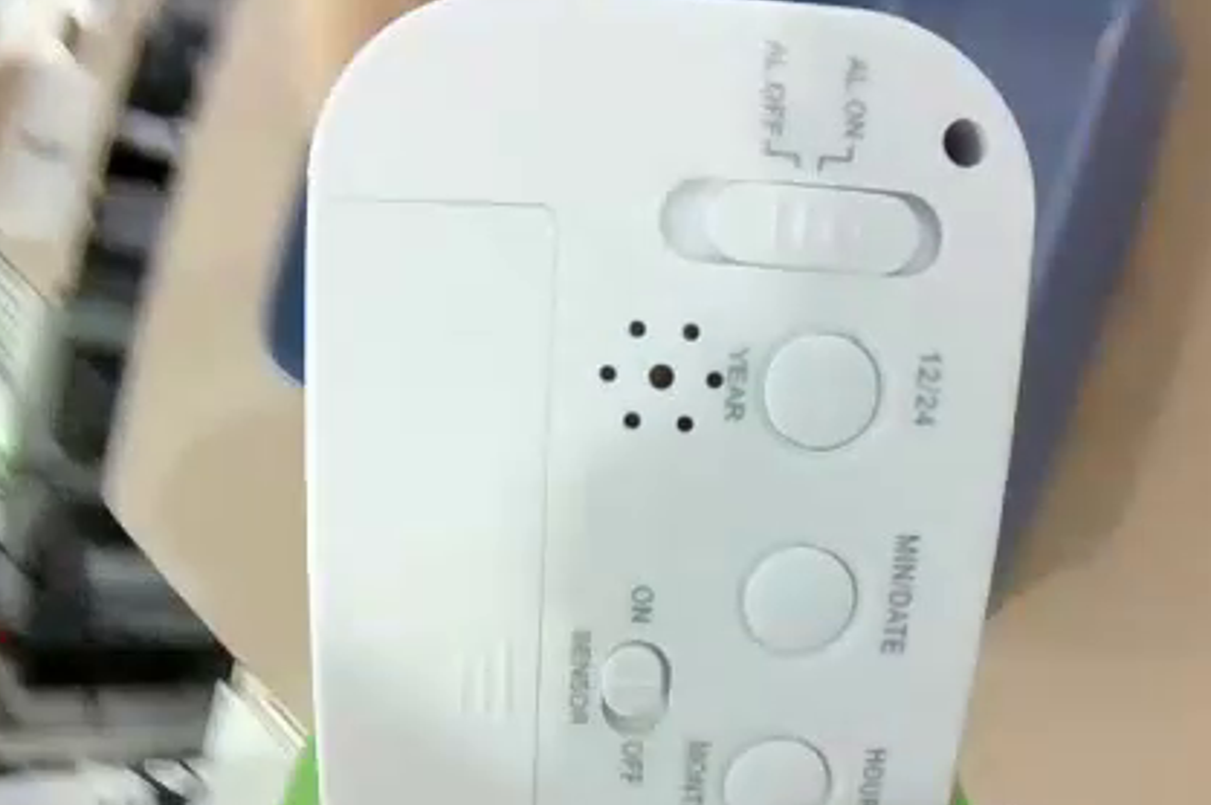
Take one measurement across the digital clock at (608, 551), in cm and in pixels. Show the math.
Actual size ≈ 6.7 cm
Edge pixels: (308, 551), (995, 551)
Apparent size = 995 − 308 = 687 px
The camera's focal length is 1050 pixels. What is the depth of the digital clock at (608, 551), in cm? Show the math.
Distance = focal length × actual size ÷ apparent size = 1050 × 6.7 ÷ 687 = 10.2 cm
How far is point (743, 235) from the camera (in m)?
0.090
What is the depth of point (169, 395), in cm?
84.5
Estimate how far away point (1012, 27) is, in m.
0.365
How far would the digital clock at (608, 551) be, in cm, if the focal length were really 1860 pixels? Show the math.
Distance = focal length × actual size ÷ apparent size = 1860 × 6.7 ÷ 687 = 18.1 cm
